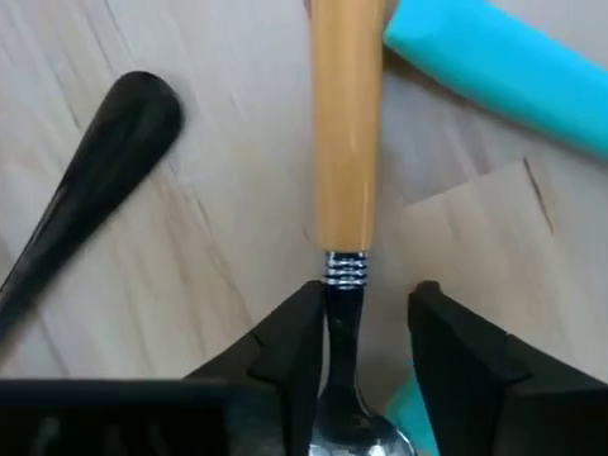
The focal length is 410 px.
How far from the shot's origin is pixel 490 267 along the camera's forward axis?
9.9 centimetres

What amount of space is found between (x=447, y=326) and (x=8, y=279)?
106mm

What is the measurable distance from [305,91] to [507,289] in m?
0.07

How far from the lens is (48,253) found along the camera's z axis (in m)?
0.10

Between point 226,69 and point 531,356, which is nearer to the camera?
point 531,356

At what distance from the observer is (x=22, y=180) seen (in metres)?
0.10

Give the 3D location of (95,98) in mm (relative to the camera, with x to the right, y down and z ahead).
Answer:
(-50, -31, 100)

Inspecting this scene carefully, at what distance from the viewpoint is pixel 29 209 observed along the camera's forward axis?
10.5 centimetres

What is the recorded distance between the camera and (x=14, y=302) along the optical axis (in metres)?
0.11

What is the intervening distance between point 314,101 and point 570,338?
3.40 inches

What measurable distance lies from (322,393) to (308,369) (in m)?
0.03

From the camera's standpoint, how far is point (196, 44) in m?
0.10

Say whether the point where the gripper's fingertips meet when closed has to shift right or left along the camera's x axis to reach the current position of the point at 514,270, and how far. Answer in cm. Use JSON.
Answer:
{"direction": "right", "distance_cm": 3.6}

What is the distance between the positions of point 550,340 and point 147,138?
11.1 centimetres

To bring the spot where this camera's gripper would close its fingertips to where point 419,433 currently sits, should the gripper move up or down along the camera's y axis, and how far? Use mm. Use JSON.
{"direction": "down", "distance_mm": 28}

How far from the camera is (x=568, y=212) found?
96 mm

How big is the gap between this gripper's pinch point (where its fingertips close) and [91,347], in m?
0.07

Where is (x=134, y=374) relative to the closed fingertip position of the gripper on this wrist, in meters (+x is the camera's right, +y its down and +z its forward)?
(-0.060, 0.019, 0.000)

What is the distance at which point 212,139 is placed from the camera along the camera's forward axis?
100mm

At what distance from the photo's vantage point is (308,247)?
3.99 inches

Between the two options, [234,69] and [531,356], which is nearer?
[531,356]

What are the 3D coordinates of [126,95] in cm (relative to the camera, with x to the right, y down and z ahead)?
(-4.2, -3.1, 9.8)

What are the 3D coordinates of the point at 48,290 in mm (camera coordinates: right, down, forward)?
(-65, 16, 107)

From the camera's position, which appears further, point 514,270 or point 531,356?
point 514,270

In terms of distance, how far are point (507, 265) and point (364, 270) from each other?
3.7 centimetres
